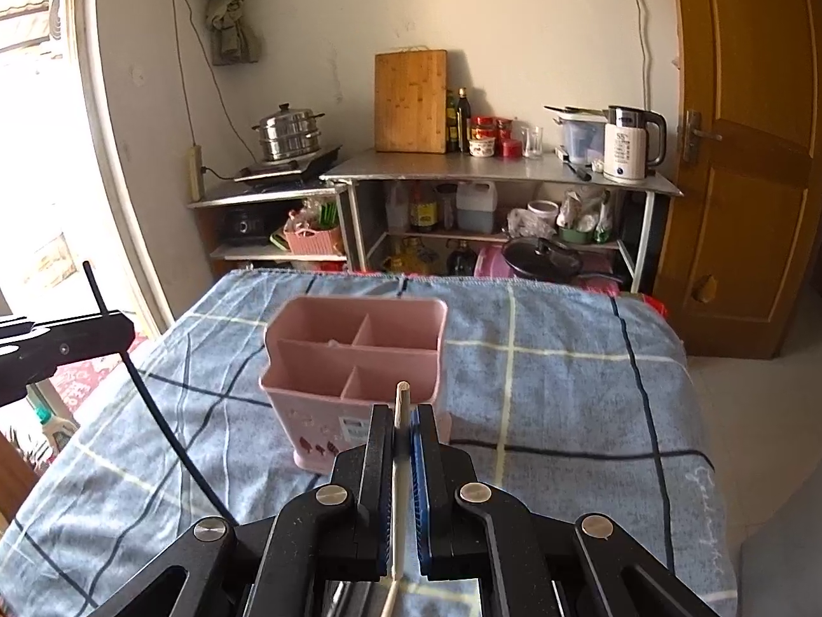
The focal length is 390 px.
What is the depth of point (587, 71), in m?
1.194
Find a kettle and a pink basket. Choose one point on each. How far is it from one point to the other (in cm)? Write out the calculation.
Kettle: pixel (627, 160), depth ~ 97.2 cm
Pink basket: pixel (341, 355), depth ~ 32.6 cm
Difference across the image ~ 90.8 cm
Depth difference = 97.2 - 32.6 = 64.6 cm
Total distance = sqrt(difference across the image**2 + depth difference**2) = sqrt(90.8**2 + 64.6**2) = 111.4 cm
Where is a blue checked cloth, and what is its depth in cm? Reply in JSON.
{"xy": [571, 387], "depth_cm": 41.0}
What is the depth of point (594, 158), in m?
1.193
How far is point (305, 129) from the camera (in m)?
1.389
